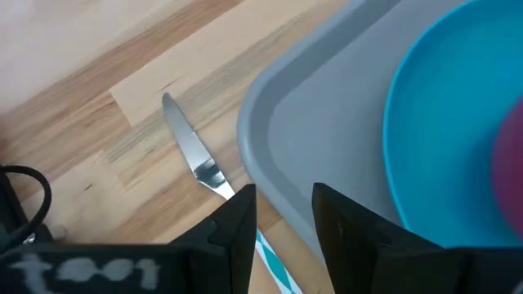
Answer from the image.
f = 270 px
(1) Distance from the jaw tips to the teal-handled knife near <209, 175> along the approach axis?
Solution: 0.090 m.
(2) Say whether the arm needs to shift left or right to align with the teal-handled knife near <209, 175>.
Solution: Left.
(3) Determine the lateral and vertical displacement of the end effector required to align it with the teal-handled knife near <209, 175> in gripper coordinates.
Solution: Left: 0.052 m; down: 0.034 m.
